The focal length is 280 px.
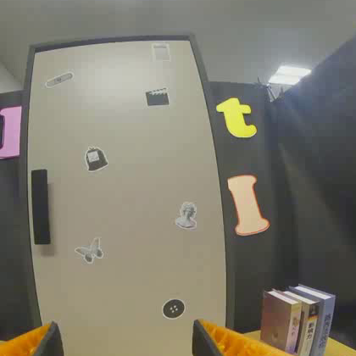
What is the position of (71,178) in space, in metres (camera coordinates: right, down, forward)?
(-0.181, -0.002, 0.452)

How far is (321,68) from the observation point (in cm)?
97.2

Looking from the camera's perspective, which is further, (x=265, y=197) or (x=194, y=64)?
(x=265, y=197)

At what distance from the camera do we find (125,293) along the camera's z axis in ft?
1.402

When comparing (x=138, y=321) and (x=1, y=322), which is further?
(x=1, y=322)

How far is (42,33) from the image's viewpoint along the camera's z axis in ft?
6.907

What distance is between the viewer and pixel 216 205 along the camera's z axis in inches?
18.57

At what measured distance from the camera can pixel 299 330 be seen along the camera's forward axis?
19.98 inches

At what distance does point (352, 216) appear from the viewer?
2.787ft

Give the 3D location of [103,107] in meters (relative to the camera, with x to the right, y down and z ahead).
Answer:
(-0.131, -0.152, 0.485)

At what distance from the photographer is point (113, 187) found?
458 mm

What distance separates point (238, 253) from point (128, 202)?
2.771 ft

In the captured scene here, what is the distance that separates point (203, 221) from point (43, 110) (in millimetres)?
377

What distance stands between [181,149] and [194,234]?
16.8 cm

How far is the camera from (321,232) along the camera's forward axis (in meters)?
0.966

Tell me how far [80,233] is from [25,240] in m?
0.101
